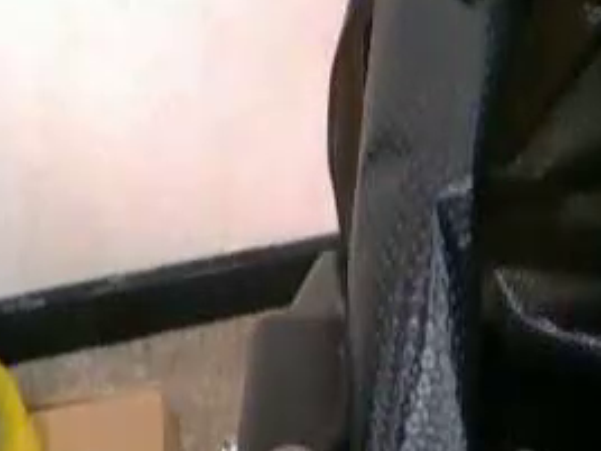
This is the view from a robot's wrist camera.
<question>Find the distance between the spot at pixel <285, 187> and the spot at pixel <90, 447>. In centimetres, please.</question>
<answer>approximately 18.7 cm</answer>
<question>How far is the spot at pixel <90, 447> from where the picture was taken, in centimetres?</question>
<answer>approximately 45.8 cm</answer>
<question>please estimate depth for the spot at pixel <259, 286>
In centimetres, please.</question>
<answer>approximately 56.4 cm</answer>
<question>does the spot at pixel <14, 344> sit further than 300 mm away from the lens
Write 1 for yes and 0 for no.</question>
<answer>1</answer>
